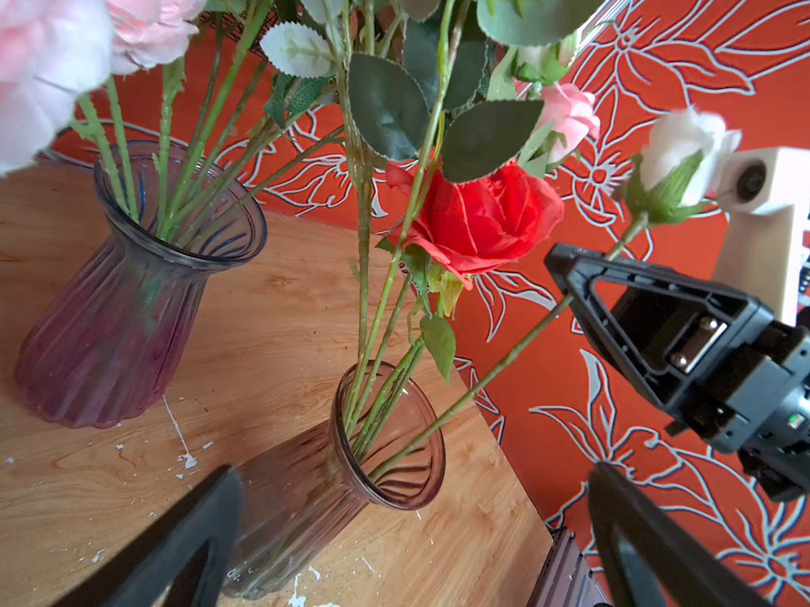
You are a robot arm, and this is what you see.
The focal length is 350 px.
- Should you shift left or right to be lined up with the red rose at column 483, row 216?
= right
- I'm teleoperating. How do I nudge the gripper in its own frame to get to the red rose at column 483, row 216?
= 3.0 centimeters right, 4.5 centimeters up and 7.6 centimeters forward.
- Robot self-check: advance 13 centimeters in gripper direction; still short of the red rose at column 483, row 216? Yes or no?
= No.
